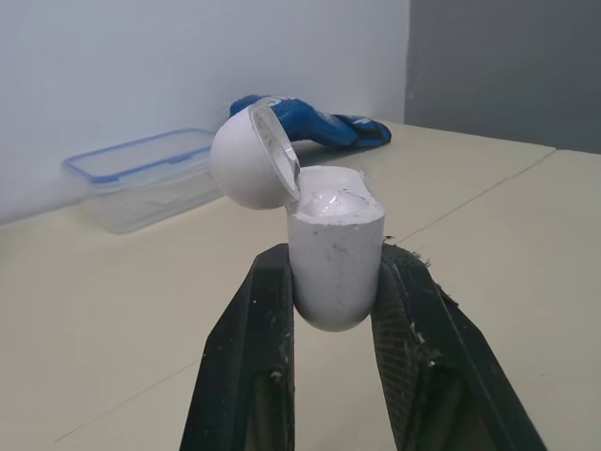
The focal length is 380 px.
How far from the camera would you say the surface at <114, 242> is? Measure in cm. A rough figure will do. Number only.
Answer: 44
Is the surface at <311, 196> nearer the camera than the surface at <169, 185>, or is it the reverse?
Answer: surface at <311, 196>
Is the surface at <381, 34> or is the surface at <126, 236> the farther one from the camera?
Answer: surface at <381, 34>
So how far away from us is the surface at <380, 352> in this picture? Measure in cm. A rough figure will do. Number only.
Answer: 8
